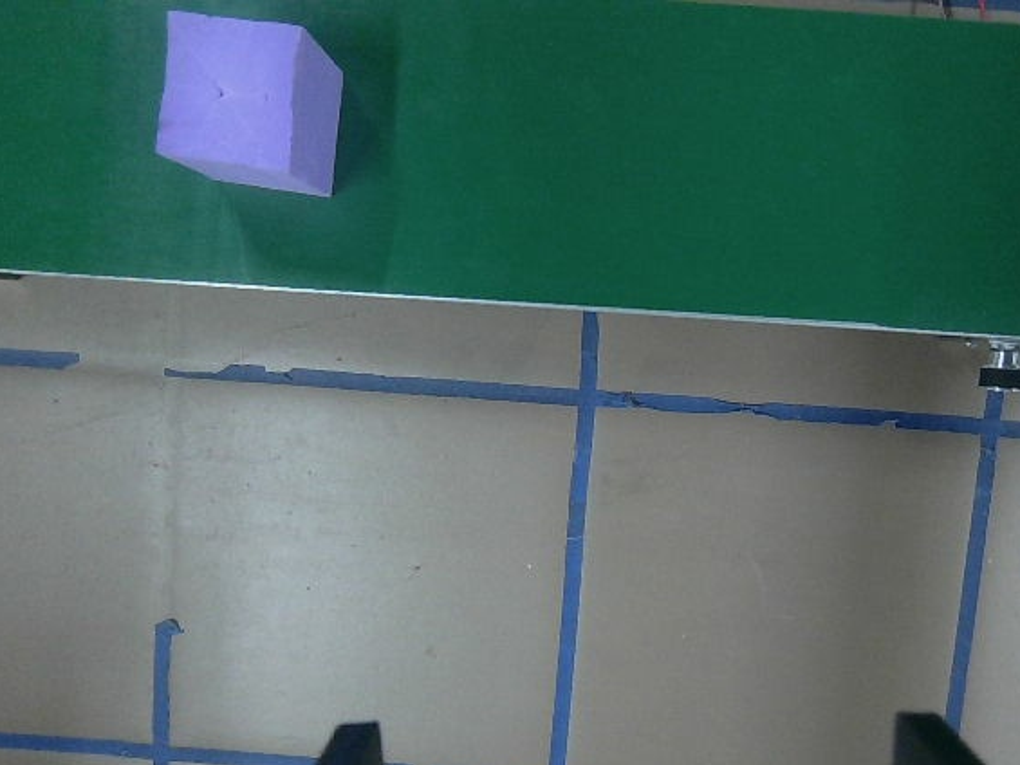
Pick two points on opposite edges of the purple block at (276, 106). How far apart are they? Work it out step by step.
Physical size ~ 7.7 cm
Edge pixels: (163, 94), (339, 114)
Size in pixels = sqrt((339 - 163)**2 + (114 - 94)**2) = 177 px
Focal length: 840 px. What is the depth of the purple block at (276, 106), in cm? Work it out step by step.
Depth = focal length * physical size / size in pixels = 840 * 7.7 / 177 = 36.5 cm
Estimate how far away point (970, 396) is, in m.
0.496
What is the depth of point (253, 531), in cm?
51.3
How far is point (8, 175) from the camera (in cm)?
41.7
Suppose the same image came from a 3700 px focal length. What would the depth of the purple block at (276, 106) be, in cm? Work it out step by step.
Depth = focal length * physical size / size in pixels = 3700 * 7.7 / 177 = 161.0 cm
